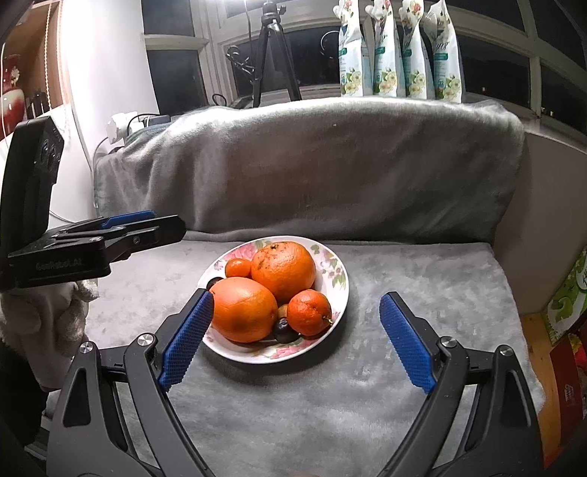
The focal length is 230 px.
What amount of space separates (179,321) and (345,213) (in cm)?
27.0

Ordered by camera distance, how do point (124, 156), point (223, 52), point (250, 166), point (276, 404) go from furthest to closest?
point (223, 52) → point (124, 156) → point (250, 166) → point (276, 404)

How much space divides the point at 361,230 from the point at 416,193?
97mm

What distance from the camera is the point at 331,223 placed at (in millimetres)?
333

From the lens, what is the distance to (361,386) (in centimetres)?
17.2

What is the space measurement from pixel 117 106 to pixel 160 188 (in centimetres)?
41.2

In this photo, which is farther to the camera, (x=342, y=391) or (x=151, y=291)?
(x=151, y=291)

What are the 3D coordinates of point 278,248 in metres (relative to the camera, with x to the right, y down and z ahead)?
(-0.016, 0.011, 0.252)

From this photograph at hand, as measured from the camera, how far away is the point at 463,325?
187 mm

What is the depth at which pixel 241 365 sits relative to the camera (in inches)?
8.13

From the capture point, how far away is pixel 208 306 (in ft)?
0.359

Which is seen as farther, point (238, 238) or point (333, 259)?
point (238, 238)

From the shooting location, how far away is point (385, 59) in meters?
0.301

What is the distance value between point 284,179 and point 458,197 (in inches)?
9.44

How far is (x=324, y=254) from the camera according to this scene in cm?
28.2

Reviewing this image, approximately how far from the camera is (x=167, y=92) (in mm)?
687

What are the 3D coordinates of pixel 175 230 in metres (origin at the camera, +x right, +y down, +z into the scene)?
(-0.081, -0.005, 0.145)
